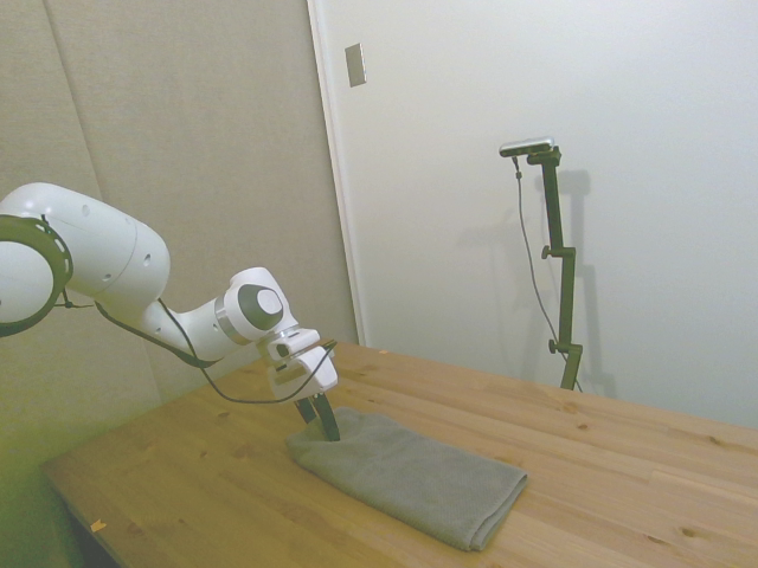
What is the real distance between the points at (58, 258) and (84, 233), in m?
0.07
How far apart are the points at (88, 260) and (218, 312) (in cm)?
25.6
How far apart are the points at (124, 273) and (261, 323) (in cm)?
24.5
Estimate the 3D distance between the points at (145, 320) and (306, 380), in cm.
28.0
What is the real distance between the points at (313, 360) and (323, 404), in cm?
9.3
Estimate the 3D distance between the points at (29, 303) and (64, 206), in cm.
13.2
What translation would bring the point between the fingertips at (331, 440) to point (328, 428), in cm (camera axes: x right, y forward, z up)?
-0.1, -3.4, 3.2
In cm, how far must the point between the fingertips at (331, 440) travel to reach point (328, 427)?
4.9
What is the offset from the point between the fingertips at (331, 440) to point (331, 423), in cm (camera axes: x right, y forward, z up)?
0.3, -3.2, 4.2
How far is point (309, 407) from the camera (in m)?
0.89
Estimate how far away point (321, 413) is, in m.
0.83
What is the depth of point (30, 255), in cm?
40.5
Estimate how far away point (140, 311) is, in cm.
61.9
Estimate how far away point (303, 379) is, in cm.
81.7
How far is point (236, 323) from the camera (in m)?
0.74
